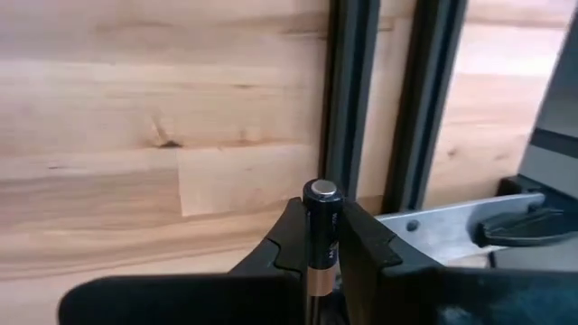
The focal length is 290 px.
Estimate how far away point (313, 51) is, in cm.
16.9
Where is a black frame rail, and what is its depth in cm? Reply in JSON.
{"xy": [354, 13], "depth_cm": 15.3}
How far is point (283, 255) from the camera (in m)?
0.065
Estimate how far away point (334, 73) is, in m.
0.170
